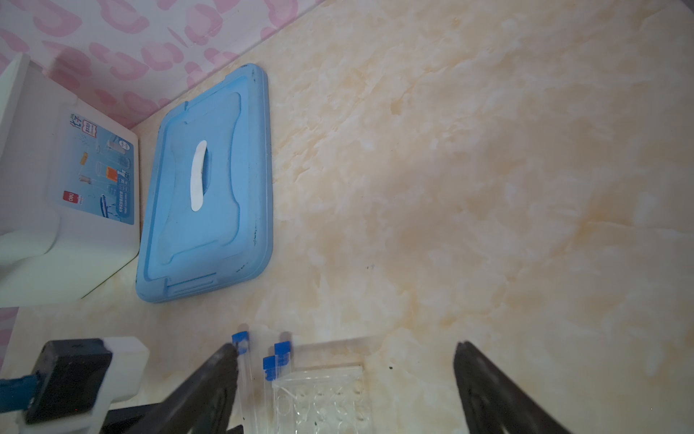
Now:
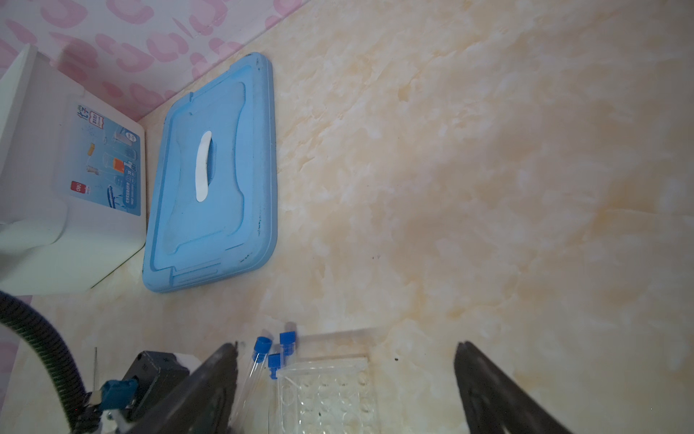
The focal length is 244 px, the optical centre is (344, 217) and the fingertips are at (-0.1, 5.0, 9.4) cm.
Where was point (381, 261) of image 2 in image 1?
[376, 270]
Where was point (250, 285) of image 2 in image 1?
[246, 295]
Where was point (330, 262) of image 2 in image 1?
[325, 271]
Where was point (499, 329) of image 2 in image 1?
[489, 337]
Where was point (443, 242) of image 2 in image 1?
[435, 253]
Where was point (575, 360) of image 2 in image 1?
[561, 367]
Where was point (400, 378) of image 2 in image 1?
[395, 386]
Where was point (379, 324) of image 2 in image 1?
[373, 333]
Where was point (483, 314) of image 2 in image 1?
[474, 322]
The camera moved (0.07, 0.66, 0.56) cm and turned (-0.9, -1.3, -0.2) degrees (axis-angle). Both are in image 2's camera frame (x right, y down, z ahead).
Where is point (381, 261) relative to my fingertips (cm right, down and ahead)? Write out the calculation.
In image 1: (376, 270)
Lens distortion: small
Corrected for the turn = (376, 270) rotated by (0.9, 1.3, 0.2) degrees = (381, 266)
Disparity in y = 266 - 261 = 5 px, too small to triangulate
Estimated depth ≈ 23.6 cm
Right of the camera ≈ 3.6 cm
Down from the camera ≈ 4.0 cm
From the fingertips = (right, down, depth) - fingertips = (3.6, 4.0, 23.6) - (-0.1, 5.0, 9.4) = (3.7, -1.0, 14.2) cm
Is that point where the fingertips would close? no
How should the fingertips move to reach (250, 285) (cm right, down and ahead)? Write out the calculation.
In image 1: (246, 295)
Lens distortion: small
Corrected for the turn = (246, 295) rotated by (0.9, 1.3, 0.2) degrees = (253, 290)
Disparity in y = 290 - 285 = 5 px, too small to triangulate
Estimated depth ≈ 29.5 cm
Right of the camera ≈ -11.5 cm
Down from the camera ≈ 7.6 cm
From the fingertips = (right, down, depth) - fingertips = (-11.5, 7.6, 29.5) - (-0.1, 5.0, 9.4) = (-11.4, 2.6, 20.1) cm
Is that point where the fingertips would close? no
